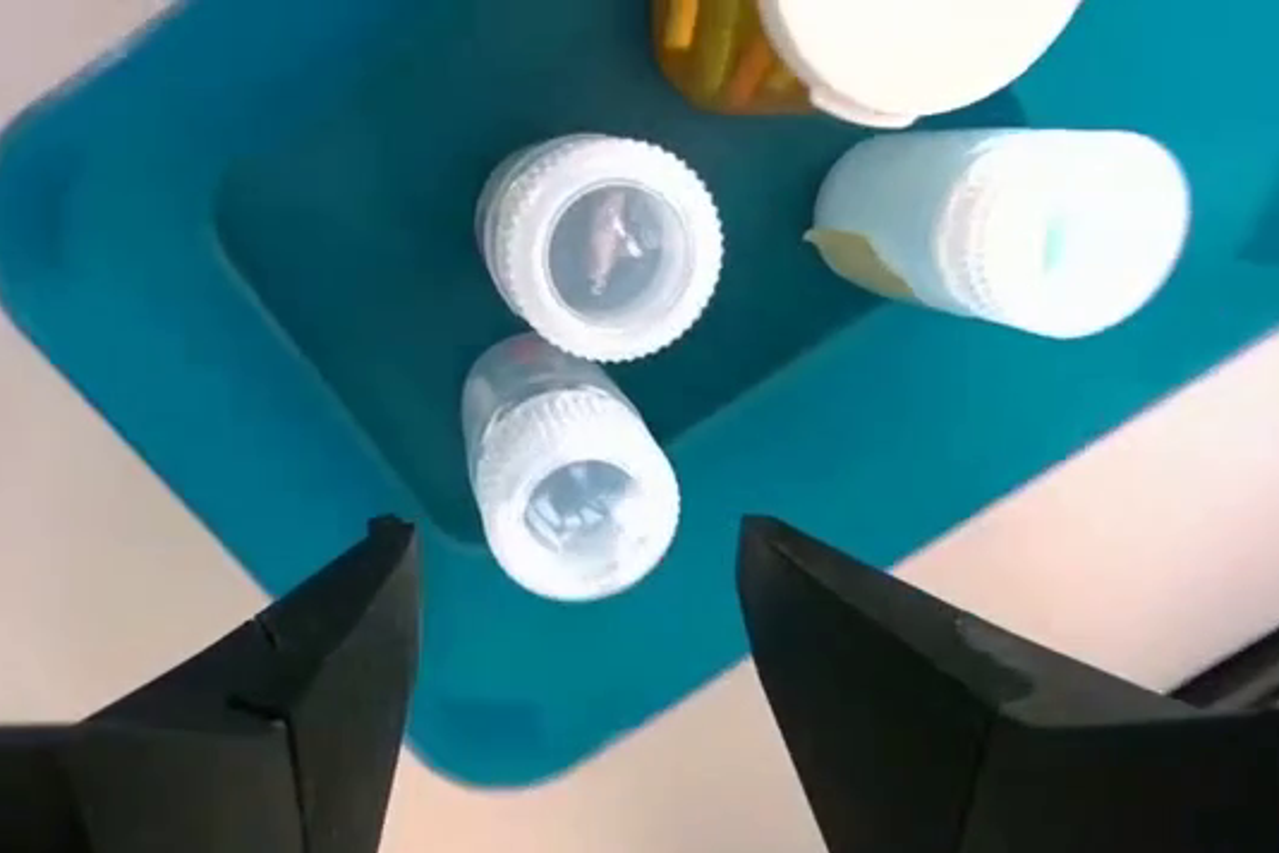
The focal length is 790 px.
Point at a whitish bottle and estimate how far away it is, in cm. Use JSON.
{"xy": [1009, 228], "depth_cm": 11.9}
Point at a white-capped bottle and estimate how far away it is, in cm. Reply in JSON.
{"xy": [573, 489], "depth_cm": 12.3}
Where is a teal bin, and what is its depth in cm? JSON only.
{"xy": [123, 264], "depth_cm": 12.6}
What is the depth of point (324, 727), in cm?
6.5
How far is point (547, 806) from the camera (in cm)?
21.9
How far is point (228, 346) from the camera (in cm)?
15.1
